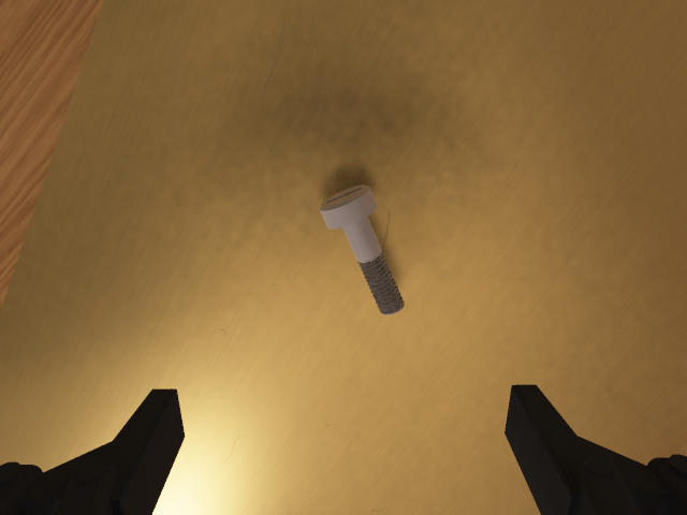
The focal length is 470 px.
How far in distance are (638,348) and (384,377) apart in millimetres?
125

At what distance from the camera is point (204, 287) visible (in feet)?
0.733

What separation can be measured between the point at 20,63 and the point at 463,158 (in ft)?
0.607

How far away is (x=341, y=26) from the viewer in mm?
182

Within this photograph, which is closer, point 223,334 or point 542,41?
point 542,41

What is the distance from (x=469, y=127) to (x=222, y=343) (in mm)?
153

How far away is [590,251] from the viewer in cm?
21.4

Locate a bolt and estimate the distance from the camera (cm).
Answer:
[364,243], 19.6 cm

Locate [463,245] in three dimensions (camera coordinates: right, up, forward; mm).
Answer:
(54, 6, 214)

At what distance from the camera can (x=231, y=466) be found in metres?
0.263

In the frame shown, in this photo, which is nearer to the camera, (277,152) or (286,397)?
(277,152)

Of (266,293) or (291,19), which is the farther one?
(266,293)

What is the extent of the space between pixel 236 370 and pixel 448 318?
10.9cm

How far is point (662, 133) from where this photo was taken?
195 millimetres

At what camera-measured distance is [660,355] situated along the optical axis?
233 millimetres

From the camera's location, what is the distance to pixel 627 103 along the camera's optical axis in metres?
0.191

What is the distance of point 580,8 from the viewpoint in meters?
0.179

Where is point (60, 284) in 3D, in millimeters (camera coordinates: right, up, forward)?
(-134, -13, 224)
